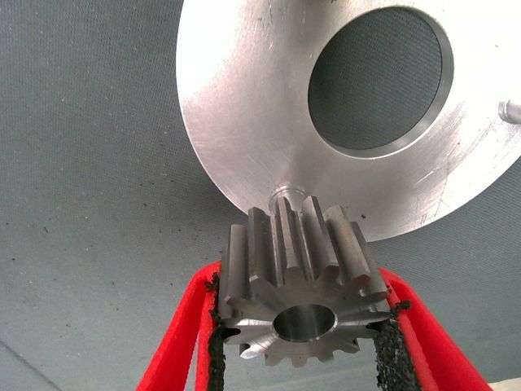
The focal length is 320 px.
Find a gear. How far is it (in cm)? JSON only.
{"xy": [303, 291], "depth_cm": 7.0}
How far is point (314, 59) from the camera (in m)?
0.100
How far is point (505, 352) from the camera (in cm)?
22.0
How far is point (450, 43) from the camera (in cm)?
10.1
